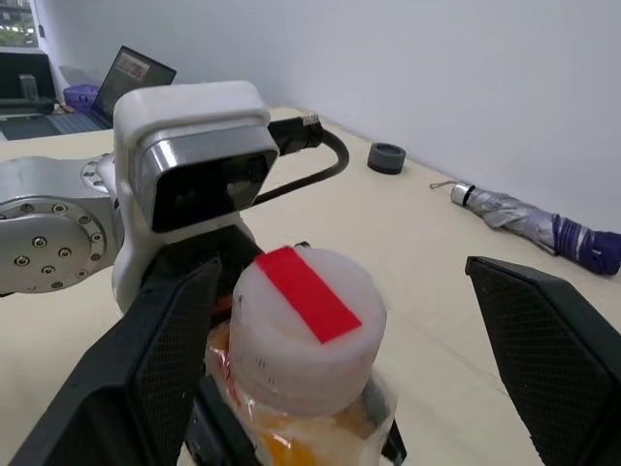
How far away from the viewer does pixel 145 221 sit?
13.3 cm

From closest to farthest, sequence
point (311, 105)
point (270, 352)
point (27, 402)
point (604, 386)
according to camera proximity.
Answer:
point (604, 386) → point (270, 352) → point (27, 402) → point (311, 105)

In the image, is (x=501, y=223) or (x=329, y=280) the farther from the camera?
(x=501, y=223)

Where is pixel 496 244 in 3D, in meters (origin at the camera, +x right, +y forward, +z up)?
(0.259, 0.521, -0.017)

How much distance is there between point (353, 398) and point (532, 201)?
2.069 feet

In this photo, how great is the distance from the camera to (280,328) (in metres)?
0.095

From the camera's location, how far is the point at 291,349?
0.092 meters

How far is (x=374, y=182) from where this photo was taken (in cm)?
63.7

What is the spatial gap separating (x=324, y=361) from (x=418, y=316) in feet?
1.008

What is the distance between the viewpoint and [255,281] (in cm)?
10.4

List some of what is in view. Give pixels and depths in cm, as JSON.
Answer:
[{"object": "white cap", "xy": [308, 316], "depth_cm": 9.8}]

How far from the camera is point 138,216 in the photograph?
0.135m

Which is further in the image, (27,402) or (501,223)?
(501,223)

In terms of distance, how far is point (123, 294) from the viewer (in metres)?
0.158

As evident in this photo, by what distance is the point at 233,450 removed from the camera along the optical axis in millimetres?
110

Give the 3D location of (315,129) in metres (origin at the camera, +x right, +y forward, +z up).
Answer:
(0.003, 0.161, 0.043)

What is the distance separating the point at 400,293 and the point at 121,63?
38.35 inches

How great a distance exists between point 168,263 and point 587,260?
535 mm
